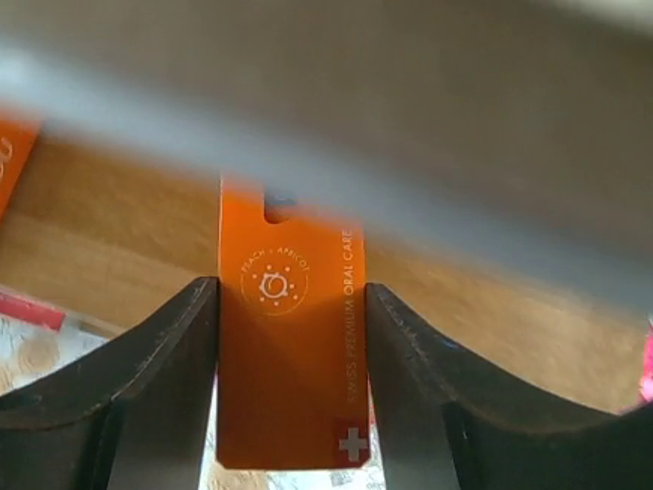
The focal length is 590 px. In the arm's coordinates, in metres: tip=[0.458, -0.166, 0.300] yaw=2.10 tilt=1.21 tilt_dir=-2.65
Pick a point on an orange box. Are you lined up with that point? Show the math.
Orange box: pixel (293, 365)
Spot straight below the gripper: (290, 293)
Offset right in the image: about 0.001 m
Offset up in the image: about -0.019 m
Image right, in the arm's axes = (cos(yaw), sin(yaw)) = (cos(2.10), sin(2.10)) = (-0.505, 0.863)
Image up, in the arm's axes = (-sin(yaw), cos(yaw)) = (-0.863, -0.505)
Move = offset right * image right + offset up * image up = 0.001 * (-0.505, 0.863) + (-0.019) * (-0.863, -0.505) = (0.016, 0.010) m
Goal = tip + move = (0.458, -0.166) + (0.016, 0.010) = (0.474, -0.156) m
Distance to move = sqrt(0.016^2 + 0.010^2) = 0.019 m
Lined up (within 0.02 m)? 0.019 < 0.02, so yes
